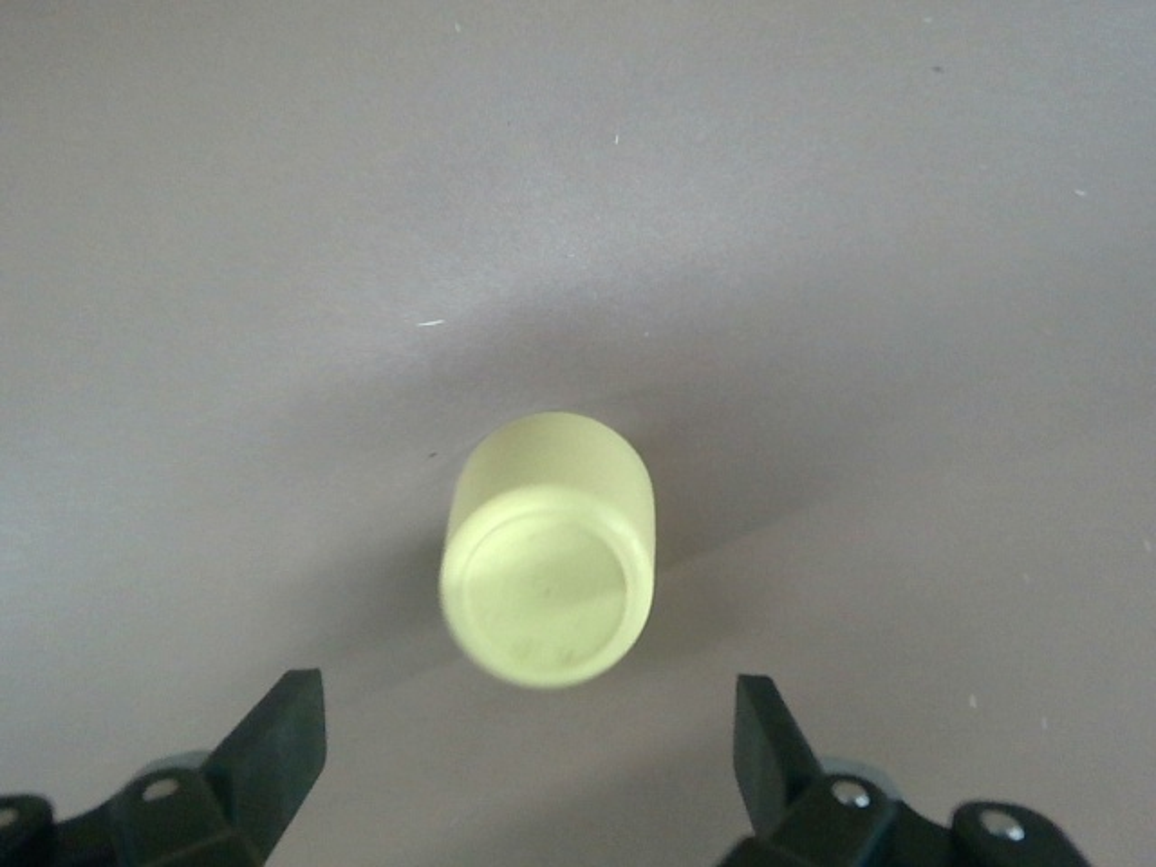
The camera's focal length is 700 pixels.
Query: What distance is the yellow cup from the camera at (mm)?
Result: The yellow cup appears at a camera distance of 179 millimeters.
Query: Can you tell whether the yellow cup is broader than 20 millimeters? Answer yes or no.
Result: yes
